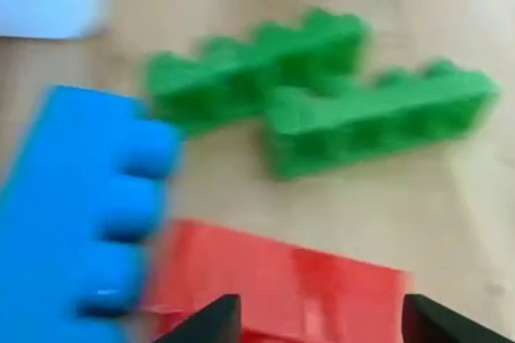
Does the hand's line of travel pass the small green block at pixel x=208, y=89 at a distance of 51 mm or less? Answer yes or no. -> No.
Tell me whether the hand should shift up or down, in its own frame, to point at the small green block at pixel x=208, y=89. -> Up.
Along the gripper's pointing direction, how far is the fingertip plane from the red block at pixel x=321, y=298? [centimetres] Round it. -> Approx. 5 cm.
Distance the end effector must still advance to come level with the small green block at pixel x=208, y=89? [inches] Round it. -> Approx. 5 in.
